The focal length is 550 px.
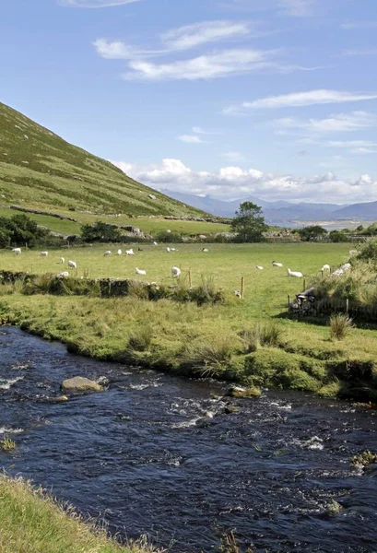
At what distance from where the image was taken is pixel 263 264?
5194 cm

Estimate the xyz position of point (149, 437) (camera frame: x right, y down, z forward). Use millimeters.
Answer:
(-1203, 5000, 17094)

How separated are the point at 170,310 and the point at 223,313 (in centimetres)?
308

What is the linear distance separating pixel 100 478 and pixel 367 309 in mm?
18480

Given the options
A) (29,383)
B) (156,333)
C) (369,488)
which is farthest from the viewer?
(156,333)

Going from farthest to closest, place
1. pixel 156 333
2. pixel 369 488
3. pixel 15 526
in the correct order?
pixel 156 333 > pixel 369 488 > pixel 15 526

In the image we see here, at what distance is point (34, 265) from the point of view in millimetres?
51062

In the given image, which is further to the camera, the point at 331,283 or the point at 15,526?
the point at 331,283

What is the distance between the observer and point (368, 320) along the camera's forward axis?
28219 millimetres

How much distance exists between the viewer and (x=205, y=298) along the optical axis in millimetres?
33656

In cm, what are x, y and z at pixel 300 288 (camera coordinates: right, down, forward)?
(738, 82, 3641)

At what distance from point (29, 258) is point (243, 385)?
41.6 m

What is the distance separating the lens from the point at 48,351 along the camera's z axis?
28281 millimetres

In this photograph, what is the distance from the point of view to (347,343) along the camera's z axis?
23625 mm

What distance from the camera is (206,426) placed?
58.9 ft

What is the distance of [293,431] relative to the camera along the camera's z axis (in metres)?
17.4

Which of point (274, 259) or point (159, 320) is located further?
point (274, 259)

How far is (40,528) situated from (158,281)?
103 feet

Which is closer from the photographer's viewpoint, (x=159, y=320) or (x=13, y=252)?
(x=159, y=320)

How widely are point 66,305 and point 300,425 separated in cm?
2091

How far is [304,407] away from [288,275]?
2409cm

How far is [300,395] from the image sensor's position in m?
20.9

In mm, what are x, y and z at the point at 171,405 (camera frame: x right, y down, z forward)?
(-608, 4709, 20141)
